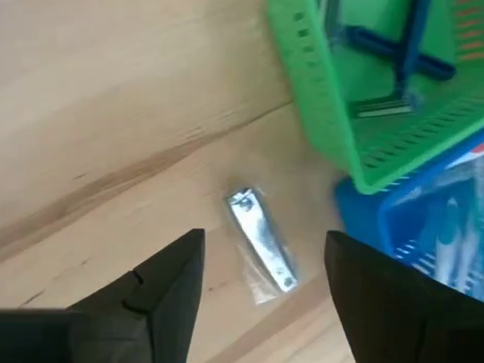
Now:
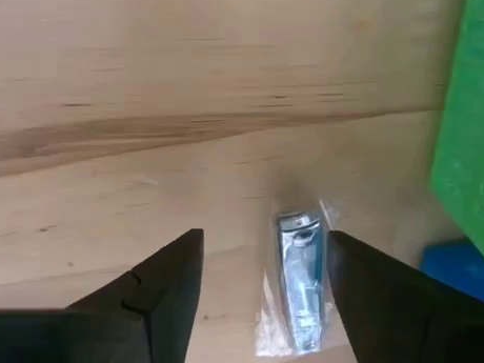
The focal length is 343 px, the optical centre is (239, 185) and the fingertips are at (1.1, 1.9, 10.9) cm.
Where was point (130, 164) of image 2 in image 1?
[126, 199]
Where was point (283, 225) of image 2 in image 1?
[230, 201]
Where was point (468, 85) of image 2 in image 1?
[300, 77]
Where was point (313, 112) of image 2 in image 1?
[221, 129]
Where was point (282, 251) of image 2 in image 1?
[239, 219]
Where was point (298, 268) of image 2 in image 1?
[253, 227]
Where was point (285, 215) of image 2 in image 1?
[229, 194]
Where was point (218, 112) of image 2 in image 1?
[166, 149]
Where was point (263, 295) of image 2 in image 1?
[242, 257]
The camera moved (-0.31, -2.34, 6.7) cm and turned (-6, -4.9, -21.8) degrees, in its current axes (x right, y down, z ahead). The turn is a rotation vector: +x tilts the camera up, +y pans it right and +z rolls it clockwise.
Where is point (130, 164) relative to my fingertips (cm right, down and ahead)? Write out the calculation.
Match in image 1: (126, 199)
Lens distortion: small
Corrected for the turn = (126, 199) rotated by (6, 4.9, 21.8) degrees = (166, 127)
Parallax in y = 127 − 164 = -37 px
Pixels from centre = 127 − 185 = -58 px
Depth = (focal length × move down − pixels from centre × move ahead) ÷ parallax = (343 × (-2.34) − (-58) × 6.7) ÷ (-37) = (-802.62 − (-388.6)) ÷ (-37) = -414.02 ÷ (-37) = 11.2 cm
Right of the camera = (x − centre x) × depth ÷ focal length = (130 − 239) × 11.2 ÷ 343 = -3.6 cm
Down from the camera = (y − centre y) × depth ÷ focal length = (164 − 185) × 11.2 ÷ 343 = -0.7 cm
From the fingertips = (right, down, depth) − fingertips = (-3.6, -0.7, 11.2) − (1.1, 1.9, 10.9) = (-4.7, -2.6, 0.3) cm
Between the fingers? no
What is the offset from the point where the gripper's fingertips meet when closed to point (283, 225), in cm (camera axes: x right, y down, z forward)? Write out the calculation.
Match in image 1: (230, 201)
Lens distortion: small
Corrected for the turn = (230, 201) rotated by (6, 4.9, 21.8) degrees = (260, 167)
Parallax in y = 167 − 225 = -58 px
Pixels from centre = 167 − 185 = -18 px
Depth = (focal length × move down − pixels from centre × move ahead) ÷ parallax = (343 × (-2.34) − (-18) × 6.7) ÷ (-58) = (-802.62 − (-120.6)) ÷ (-58) = -682.02 ÷ (-58) = 11.8 cm
Right of the camera = (x − centre x) × depth ÷ focal length = (283 − 239) × 11.8 ÷ 343 = 1.5 cm
Down from the camera = (y − centre y) × depth ÷ focal length = (225 − 185) × 11.8 ÷ 343 = 1.4 cm
From the fingertips = (right, down, depth) − fingertips = (1.5, 1.4, 11.8) − (1.1, 1.9, 10.9) = (0.4, -0.5, 0.9) cm
Between the fingers? maybe
